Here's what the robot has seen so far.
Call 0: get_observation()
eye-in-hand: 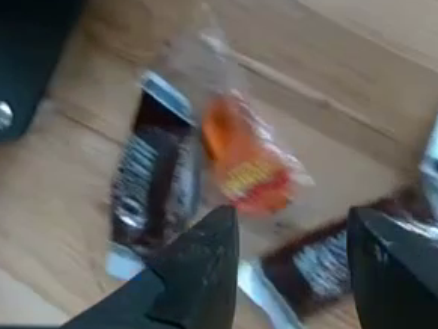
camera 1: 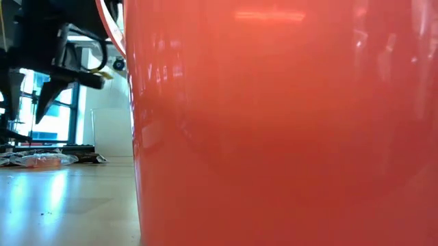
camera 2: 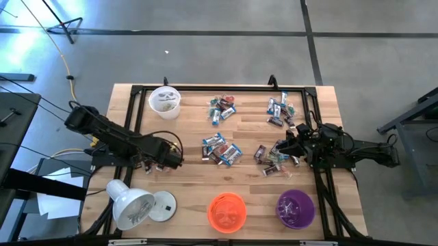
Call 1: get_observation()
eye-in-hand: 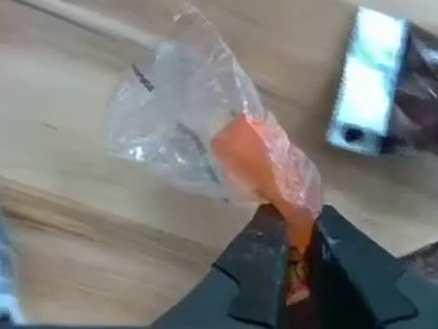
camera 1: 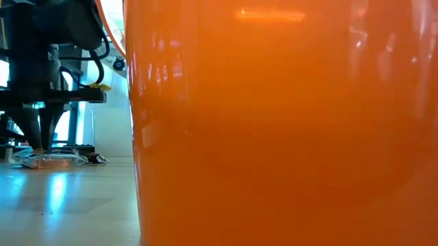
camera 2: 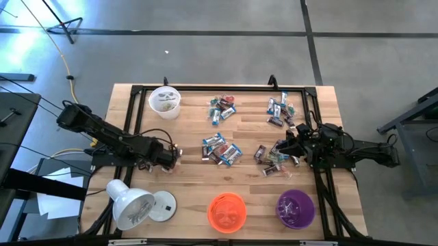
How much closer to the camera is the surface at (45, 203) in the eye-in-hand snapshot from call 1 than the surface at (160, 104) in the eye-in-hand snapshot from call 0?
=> 0.047 m
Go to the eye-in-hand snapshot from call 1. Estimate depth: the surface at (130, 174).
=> 0.124 m
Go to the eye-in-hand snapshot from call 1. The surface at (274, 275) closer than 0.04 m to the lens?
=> no
